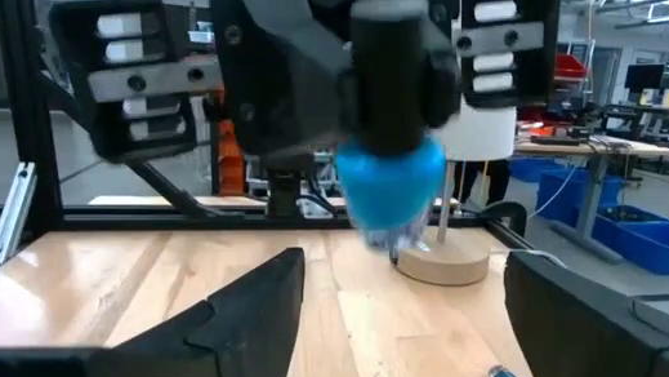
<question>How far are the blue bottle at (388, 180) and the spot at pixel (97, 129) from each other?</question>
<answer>The distance is about 11.6cm.</answer>
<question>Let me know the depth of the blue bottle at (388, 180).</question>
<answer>It's roughly 9.1cm from the lens.</answer>
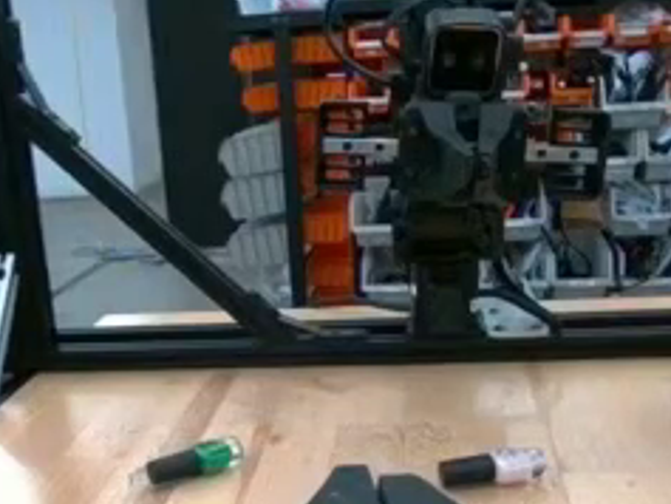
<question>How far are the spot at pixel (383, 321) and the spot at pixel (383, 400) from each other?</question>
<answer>The distance is about 14.2cm.</answer>
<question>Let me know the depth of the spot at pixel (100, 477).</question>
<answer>It's roughly 56.7cm from the lens.</answer>
